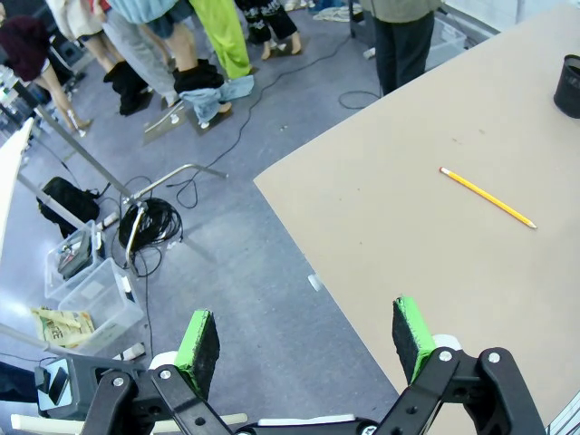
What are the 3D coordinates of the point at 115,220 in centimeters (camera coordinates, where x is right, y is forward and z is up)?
(-120.1, 205.5, 1.1)

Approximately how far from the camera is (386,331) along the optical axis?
0.392 metres

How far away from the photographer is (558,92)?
445 mm

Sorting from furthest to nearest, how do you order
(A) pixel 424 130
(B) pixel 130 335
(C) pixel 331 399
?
(B) pixel 130 335 > (C) pixel 331 399 > (A) pixel 424 130

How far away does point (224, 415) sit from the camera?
4.007 ft

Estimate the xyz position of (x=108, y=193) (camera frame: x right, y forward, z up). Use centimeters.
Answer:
(-137.7, 223.5, 21.9)

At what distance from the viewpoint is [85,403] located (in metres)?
0.960

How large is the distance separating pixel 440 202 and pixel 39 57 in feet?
10.999

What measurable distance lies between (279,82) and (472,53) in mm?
1786

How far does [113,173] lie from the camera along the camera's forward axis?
231.4 centimetres

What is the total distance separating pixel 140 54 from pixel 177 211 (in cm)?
128.5

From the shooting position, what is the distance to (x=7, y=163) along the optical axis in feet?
3.862

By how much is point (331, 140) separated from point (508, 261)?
35.8 centimetres

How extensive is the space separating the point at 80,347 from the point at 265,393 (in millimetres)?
1055

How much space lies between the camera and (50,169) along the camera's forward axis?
2.843 metres

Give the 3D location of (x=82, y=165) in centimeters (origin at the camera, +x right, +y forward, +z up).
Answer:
(-189.3, 257.3, 52.1)

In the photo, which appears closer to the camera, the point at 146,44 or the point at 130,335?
the point at 130,335

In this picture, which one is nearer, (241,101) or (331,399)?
(331,399)

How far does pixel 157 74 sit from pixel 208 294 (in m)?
1.778

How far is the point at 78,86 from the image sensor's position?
149.68 inches

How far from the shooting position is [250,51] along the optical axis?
2.576 metres

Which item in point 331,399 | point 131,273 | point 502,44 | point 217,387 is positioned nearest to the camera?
point 502,44

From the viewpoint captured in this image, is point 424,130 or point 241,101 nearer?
point 424,130
